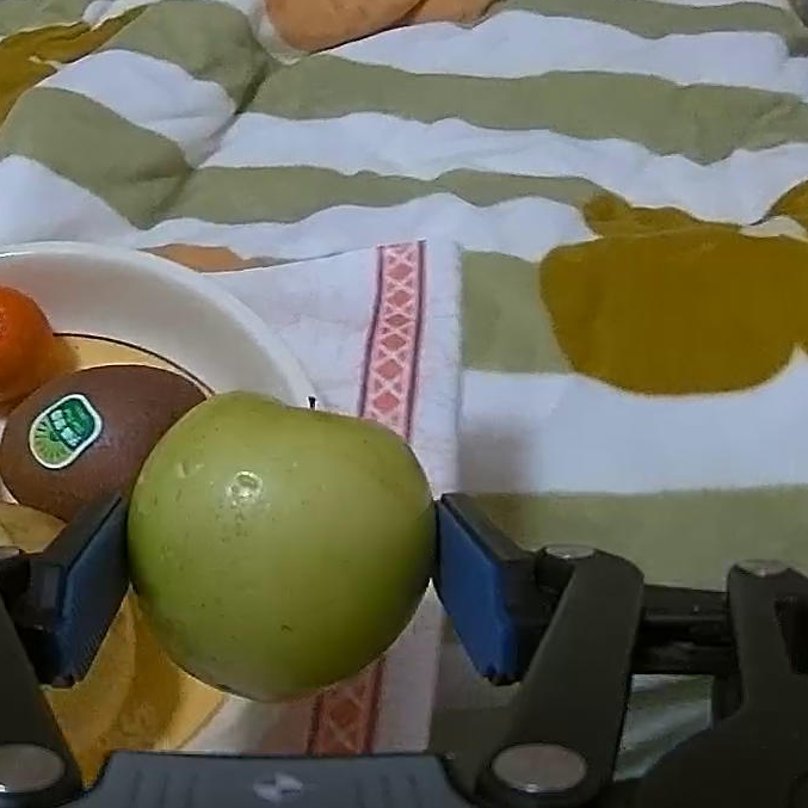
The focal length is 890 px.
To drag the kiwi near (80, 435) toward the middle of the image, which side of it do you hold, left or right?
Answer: right
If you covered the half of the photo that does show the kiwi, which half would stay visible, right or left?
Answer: right
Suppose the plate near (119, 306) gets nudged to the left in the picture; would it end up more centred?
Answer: no
